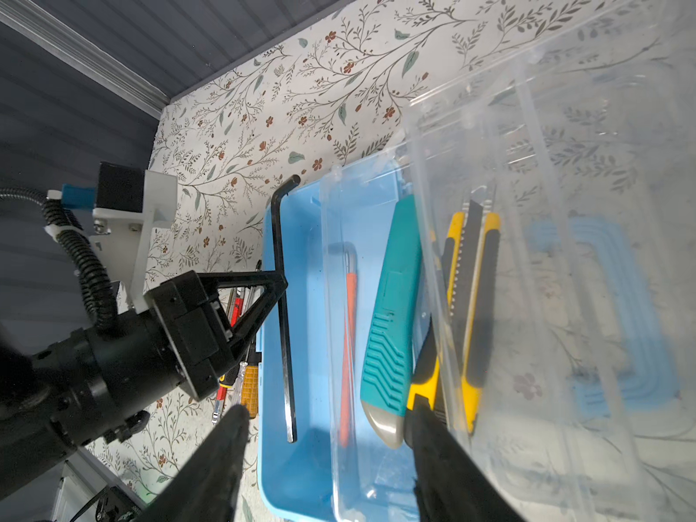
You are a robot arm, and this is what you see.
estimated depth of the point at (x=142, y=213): 7.1 inches
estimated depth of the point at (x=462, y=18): 12.8 inches
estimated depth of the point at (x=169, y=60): 23.9 inches
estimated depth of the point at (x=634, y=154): 9.1 inches
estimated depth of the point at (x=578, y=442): 8.4 inches
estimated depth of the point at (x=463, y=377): 6.8 inches
